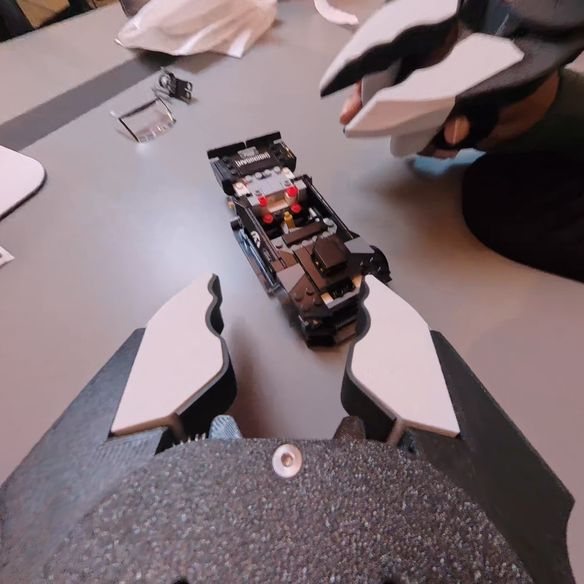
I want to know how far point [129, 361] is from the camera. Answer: 7.4 centimeters.
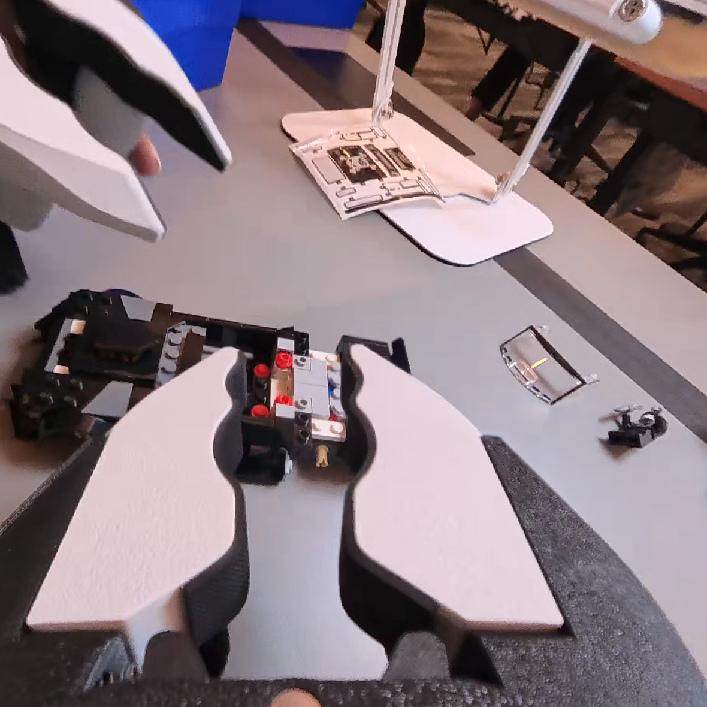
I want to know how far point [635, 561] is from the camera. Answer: 23.8 centimeters.
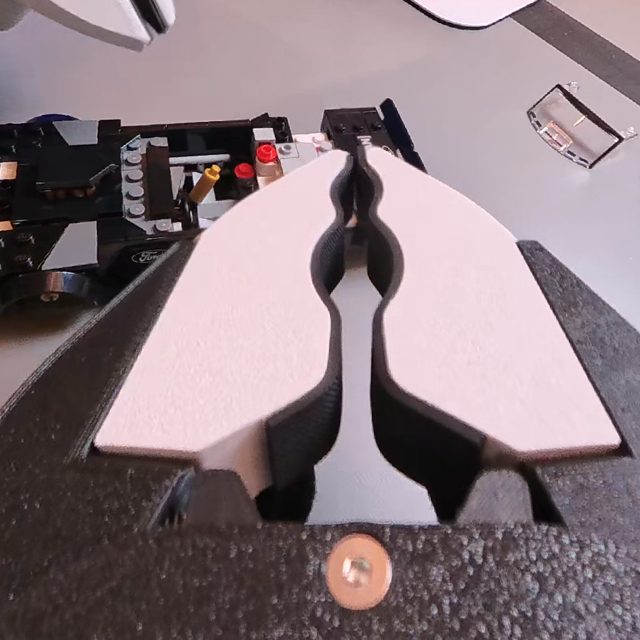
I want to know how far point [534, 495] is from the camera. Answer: 6.5 centimeters.
